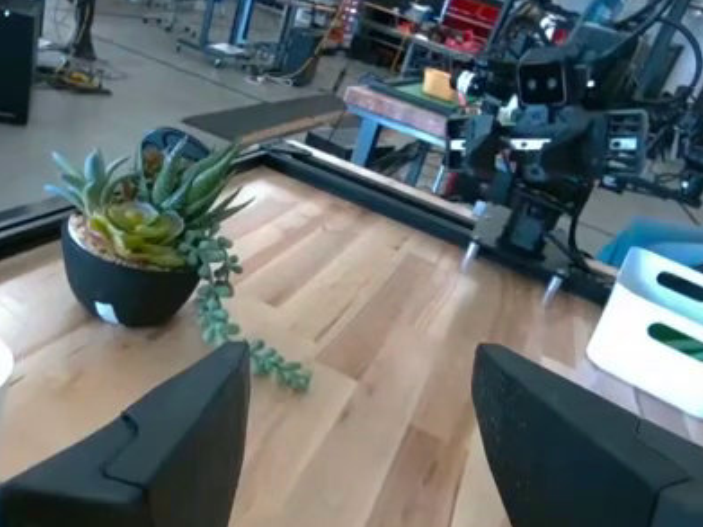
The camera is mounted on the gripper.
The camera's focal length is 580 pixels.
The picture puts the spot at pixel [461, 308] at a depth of 0.6 metres.
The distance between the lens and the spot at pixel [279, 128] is 4.2 metres.
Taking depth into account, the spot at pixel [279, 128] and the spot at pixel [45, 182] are 1.9 metres apart.
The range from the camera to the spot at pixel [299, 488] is 0.3 metres.
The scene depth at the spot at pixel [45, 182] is 2.7 metres.
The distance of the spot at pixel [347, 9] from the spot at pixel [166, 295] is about 4.8 metres.
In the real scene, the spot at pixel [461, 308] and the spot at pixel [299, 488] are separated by 0.3 metres, point to point.
